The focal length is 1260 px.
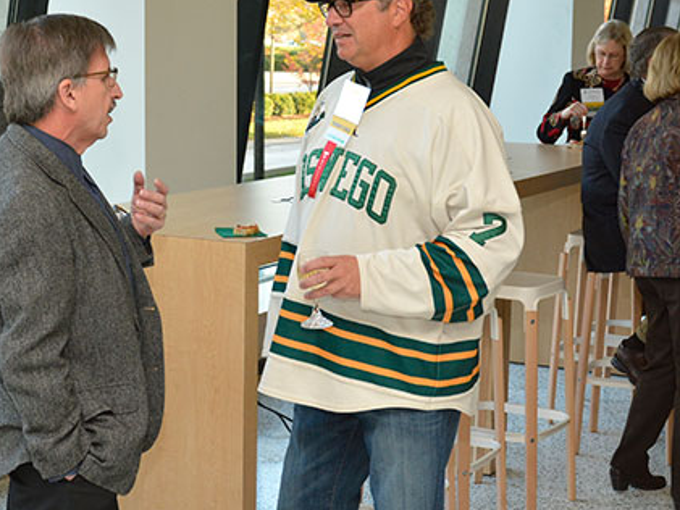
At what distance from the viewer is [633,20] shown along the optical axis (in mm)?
13770

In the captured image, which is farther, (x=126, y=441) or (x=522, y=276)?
(x=522, y=276)

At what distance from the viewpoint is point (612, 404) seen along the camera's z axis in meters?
5.84

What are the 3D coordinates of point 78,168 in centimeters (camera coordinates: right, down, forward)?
(-45, -15, 215)

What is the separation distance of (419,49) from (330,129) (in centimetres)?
25

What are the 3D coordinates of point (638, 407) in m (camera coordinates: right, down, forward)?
(1.04, 0.53, 4.50)

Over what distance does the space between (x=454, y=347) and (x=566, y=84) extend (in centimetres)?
436

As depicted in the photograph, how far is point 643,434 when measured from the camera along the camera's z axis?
178 inches

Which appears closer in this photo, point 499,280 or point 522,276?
point 499,280

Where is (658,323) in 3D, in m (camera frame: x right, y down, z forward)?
(1.09, 0.24, 4.42)

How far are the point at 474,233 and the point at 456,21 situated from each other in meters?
7.20

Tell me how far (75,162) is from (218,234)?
109cm

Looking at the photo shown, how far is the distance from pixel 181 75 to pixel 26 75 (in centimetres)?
326

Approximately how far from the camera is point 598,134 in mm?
4686

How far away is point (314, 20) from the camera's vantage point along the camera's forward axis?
7327 mm

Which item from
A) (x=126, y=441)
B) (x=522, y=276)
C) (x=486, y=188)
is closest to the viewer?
(x=126, y=441)

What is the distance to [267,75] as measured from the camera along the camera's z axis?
7028 millimetres

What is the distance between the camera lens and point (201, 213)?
3.62 metres

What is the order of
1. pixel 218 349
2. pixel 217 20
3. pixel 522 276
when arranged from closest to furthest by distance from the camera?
pixel 218 349 < pixel 522 276 < pixel 217 20

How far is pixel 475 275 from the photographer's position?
8.42 feet

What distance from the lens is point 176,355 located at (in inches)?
128

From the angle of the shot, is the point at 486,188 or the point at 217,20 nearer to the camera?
the point at 486,188

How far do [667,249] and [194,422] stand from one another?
1787mm
